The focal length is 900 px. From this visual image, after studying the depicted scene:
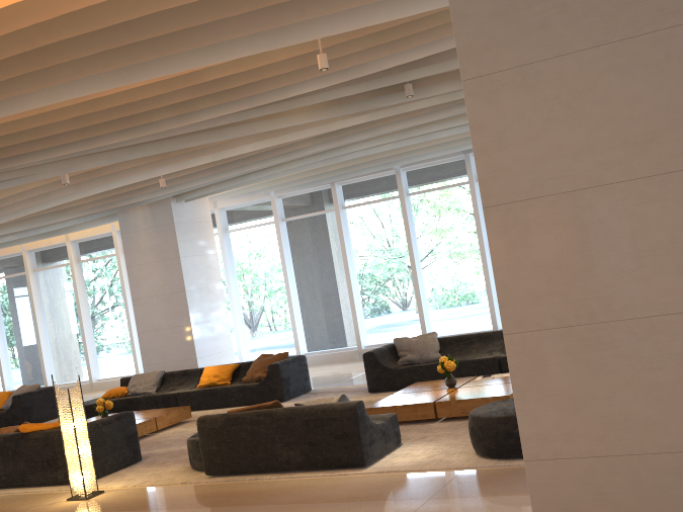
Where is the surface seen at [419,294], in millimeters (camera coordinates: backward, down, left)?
(-16951, 739, -1469)

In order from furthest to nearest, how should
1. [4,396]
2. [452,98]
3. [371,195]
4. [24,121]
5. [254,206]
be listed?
1. [254,206]
2. [371,195]
3. [4,396]
4. [452,98]
5. [24,121]

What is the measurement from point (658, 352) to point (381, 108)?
24.1 feet

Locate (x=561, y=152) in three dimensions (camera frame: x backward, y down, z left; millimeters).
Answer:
(-4218, -482, -1022)

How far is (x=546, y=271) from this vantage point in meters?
4.27

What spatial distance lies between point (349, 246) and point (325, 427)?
10.2m

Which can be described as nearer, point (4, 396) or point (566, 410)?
point (566, 410)

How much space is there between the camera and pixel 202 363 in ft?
53.8

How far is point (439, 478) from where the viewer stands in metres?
6.90

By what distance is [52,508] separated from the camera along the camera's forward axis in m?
8.10

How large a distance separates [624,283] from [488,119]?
101 cm

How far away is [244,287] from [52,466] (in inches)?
390

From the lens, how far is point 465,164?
16.4m

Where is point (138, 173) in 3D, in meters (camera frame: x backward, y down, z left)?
(-12.77, -1.17, 2.90)

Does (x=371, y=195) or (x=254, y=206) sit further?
(x=254, y=206)

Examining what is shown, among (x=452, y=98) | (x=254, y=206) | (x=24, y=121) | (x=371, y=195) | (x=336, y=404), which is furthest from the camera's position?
(x=254, y=206)

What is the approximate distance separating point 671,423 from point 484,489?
8.23ft

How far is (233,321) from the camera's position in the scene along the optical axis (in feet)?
61.5

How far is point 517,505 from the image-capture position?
5.82 m

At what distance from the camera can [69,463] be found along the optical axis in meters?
8.34

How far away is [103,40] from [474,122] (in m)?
3.66

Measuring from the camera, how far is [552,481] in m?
4.31

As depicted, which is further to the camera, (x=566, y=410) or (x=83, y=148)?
(x=83, y=148)
